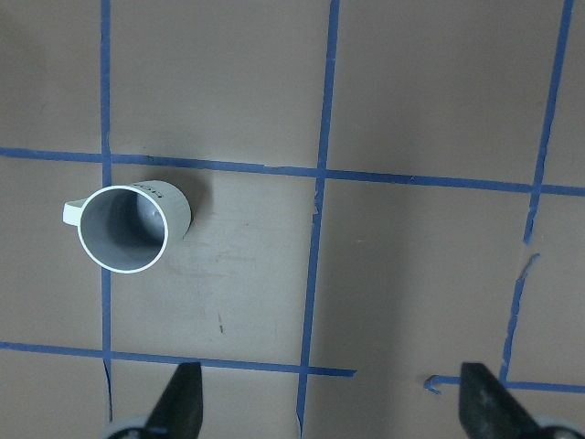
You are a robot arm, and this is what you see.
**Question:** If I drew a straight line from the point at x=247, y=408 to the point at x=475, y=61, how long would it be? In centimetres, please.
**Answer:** 47.9 centimetres.

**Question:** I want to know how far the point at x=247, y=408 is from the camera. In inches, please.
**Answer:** 20.7 inches.

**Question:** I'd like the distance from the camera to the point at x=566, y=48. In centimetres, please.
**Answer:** 44.0 centimetres.

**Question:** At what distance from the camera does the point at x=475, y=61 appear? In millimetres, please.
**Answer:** 445 millimetres.

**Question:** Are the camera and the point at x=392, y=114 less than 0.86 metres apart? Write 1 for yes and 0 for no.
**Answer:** 1

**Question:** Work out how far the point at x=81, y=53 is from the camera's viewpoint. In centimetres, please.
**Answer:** 45.1 centimetres.

